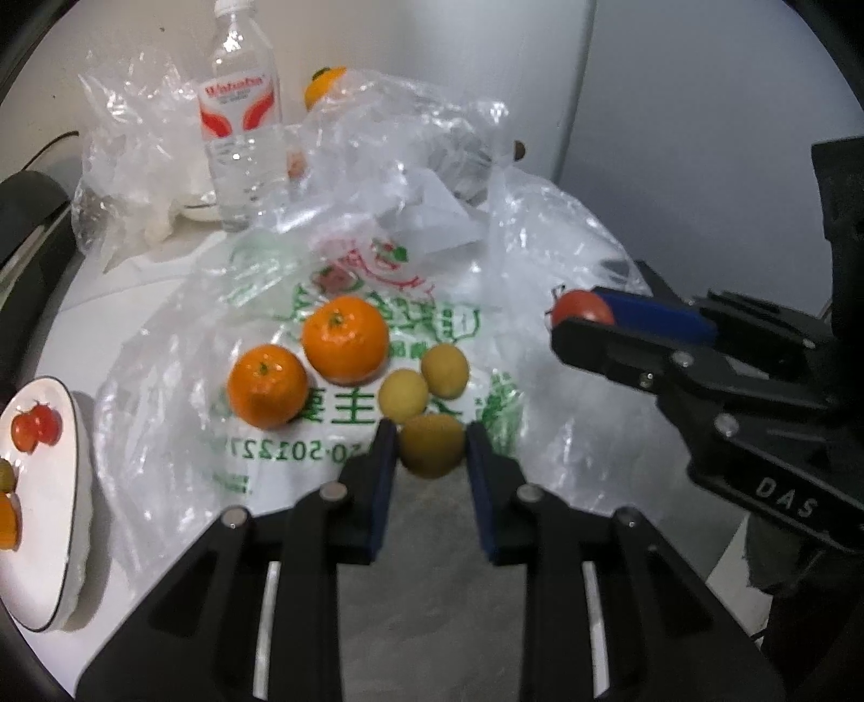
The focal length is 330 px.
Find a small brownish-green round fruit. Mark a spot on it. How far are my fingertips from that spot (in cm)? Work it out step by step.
Where the fingertips would meet: at (428, 435), depth ≈ 13.1 cm
Small brownish-green round fruit: at (445, 369), depth ≈ 15.7 cm
Forward = object depth - fingertip depth = 15.7 - 13.1 = 2.6 cm
Right of the fingertips ≈ 0.8 cm
Down from the fingertips ≈ -2.5 cm
Straight-line distance = √(forward² + right² + down²) = √(2.6² + 0.8² + (-2.5)²) = 3.7 cm
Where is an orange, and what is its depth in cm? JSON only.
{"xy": [268, 383], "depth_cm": 13.2}
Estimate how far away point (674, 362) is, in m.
0.075
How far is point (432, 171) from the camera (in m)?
0.188
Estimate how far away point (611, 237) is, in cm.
20.0
